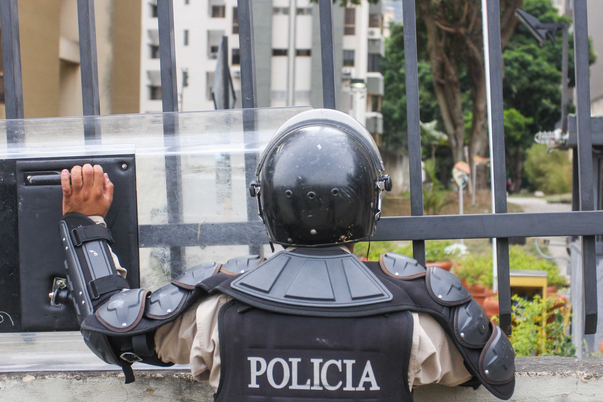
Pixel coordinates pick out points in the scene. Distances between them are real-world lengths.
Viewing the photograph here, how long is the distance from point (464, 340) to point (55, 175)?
54.9 inches

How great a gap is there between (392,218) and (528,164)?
127 ft

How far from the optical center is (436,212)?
13.2m

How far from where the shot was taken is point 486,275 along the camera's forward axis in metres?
8.06

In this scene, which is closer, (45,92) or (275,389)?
(275,389)

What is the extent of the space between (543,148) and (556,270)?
30.5m

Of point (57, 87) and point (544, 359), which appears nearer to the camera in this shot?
point (544, 359)

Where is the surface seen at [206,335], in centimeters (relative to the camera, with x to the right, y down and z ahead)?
(-25, 35, 145)

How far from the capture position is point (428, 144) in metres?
32.5

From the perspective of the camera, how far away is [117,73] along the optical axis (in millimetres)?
8427

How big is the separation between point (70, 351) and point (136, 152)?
0.79 metres

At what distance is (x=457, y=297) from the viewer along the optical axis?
142 centimetres

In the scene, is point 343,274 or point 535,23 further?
point 535,23

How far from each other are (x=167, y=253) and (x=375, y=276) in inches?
36.1

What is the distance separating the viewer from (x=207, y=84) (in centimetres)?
1568

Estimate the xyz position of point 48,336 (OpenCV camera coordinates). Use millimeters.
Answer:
(-920, 494, 2030)

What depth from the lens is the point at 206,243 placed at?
200 cm

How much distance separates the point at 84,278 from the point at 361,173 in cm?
86

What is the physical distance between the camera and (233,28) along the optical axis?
18.0 m

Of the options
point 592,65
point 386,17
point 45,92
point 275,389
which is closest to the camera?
point 275,389

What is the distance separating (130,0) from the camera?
28.6ft

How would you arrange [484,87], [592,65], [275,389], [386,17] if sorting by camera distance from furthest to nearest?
[386,17]
[592,65]
[484,87]
[275,389]

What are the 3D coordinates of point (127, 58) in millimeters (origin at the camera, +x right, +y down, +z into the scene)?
(-2748, -2256, 8767)
